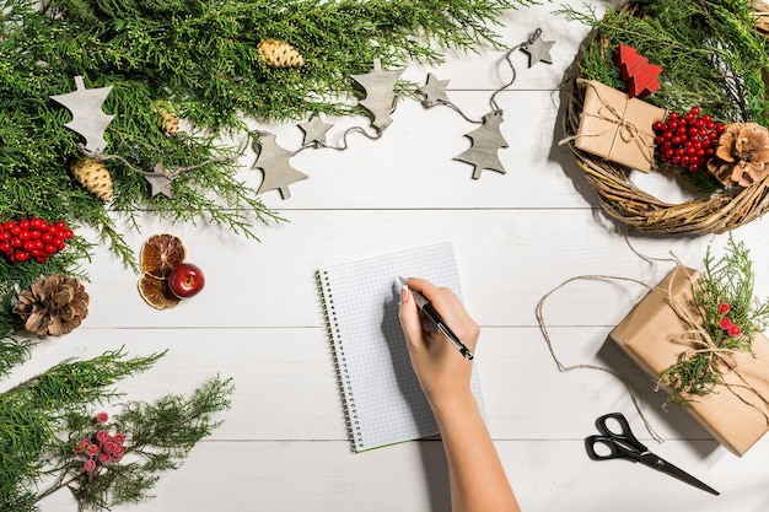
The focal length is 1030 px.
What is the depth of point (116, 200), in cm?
109.0
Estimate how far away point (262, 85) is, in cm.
107.4
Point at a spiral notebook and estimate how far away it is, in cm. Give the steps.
Location: (382, 343)
Endpoints: (380, 446), (382, 257)
Size in pixels = sqrt((382 - 380)^2 + (446 - 257)^2) = 189 px
True size ≈ 20.3 cm
Distance = focal length * true size / size in pixels = 1030 * 20.3 / 189 = 110.6 cm
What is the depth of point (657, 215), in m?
1.048
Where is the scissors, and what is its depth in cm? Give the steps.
Location: (632, 449)
Endpoints: (596, 425), (718, 494)
Size in pixels = sqrt((718 - 596)^2 + (494 - 425)^2) = 140 px
True size ≈ 15.0 cm
Distance = focal length * true size / size in pixels = 1030 * 15.0 / 140 = 110.4 cm
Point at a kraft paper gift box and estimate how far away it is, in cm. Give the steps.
Location: (617, 127)
Endpoints: (579, 84), (654, 160)
Size in pixels = sqrt((654 - 579)^2 + (160 - 84)^2) = 107 px
True size ≈ 10.9 cm
Distance = focal length * true size / size in pixels = 1030 * 10.9 / 107 = 104.9 cm
